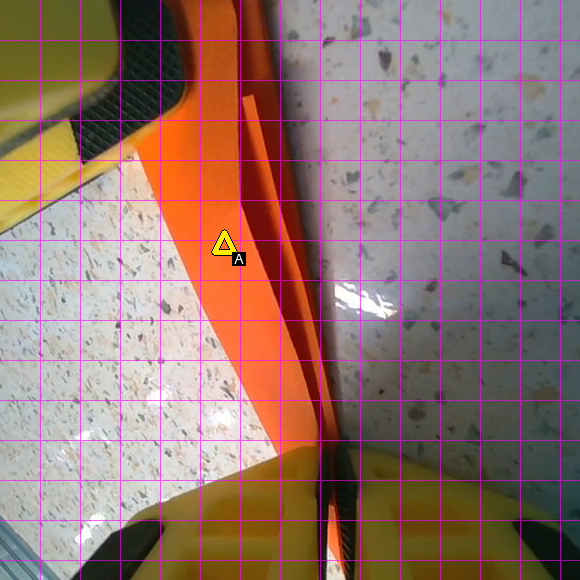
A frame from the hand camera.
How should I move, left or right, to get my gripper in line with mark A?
Left
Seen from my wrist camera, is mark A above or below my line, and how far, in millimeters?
Up 42 millimetres
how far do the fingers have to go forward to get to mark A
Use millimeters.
Approximately 16 millimetres
